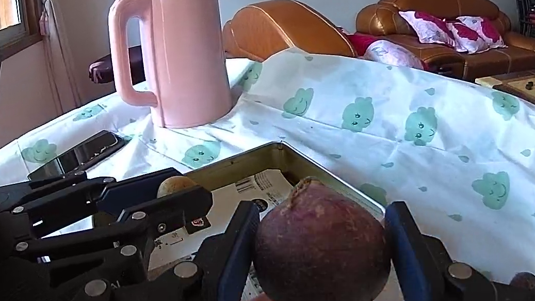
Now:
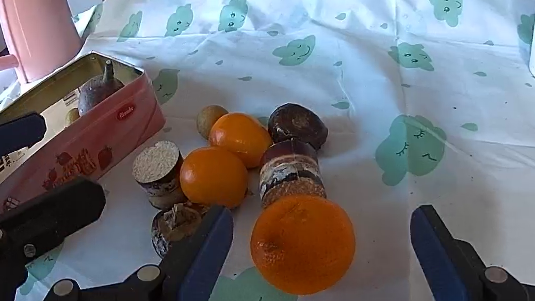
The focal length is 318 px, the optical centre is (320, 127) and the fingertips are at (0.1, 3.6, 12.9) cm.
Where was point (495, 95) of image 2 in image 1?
out of view
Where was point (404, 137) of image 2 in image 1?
out of view
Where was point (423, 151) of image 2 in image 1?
out of view
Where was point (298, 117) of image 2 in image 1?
out of view
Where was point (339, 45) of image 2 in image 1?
[534, 191]
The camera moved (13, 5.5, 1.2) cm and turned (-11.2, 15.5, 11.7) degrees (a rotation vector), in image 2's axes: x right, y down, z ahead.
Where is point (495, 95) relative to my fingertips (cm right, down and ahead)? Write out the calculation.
Match in image 1: out of view, so can't triangulate
Estimated depth ≈ 25.7 cm
Right of the camera ≈ 16.0 cm
Down from the camera ≈ -2.9 cm
Offset = (right, down, depth) - fingertips = (16.0, -2.9, 25.7) - (0.1, 3.6, 12.9) = (15.9, -6.5, 12.8) cm
Between the fingers? no
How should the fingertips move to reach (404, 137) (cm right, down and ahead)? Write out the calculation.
Match in image 1: out of view, so can't triangulate
Estimated depth ≈ 20.3 cm
Right of the camera ≈ 5.5 cm
Down from the camera ≈ 0.7 cm
Offset = (right, down, depth) - fingertips = (5.5, 0.7, 20.3) - (0.1, 3.6, 12.9) = (5.4, -2.9, 7.4) cm
Between the fingers? no
